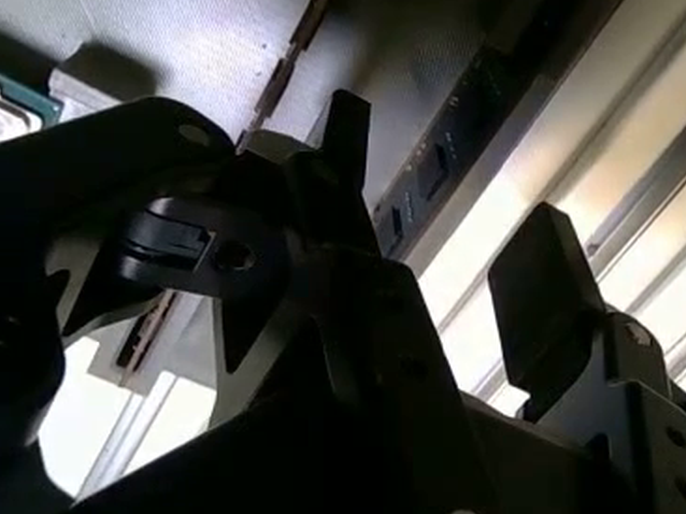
the spot at x=187, y=341 vs the spot at x=537, y=488, which is further away -> the spot at x=187, y=341
How far does the ram located at x=305, y=23 lie from the point of view of this shot? Round it. Write numbers in words. -> fourteen centimetres
Please report the distance between the lens and the spot at x=214, y=200. Round it. Write numbers in words. -> eleven centimetres
Depth reading at the spot at x=561, y=57? Round it. Write numbers in words. -> twelve centimetres
Give me the depth of the spot at x=662, y=178. Round it. Write numbers in words. -> seventeen centimetres
Is the spot at x=578, y=449 less than 4.2 centimetres away from where the picture was taken? Answer yes or no. -> no
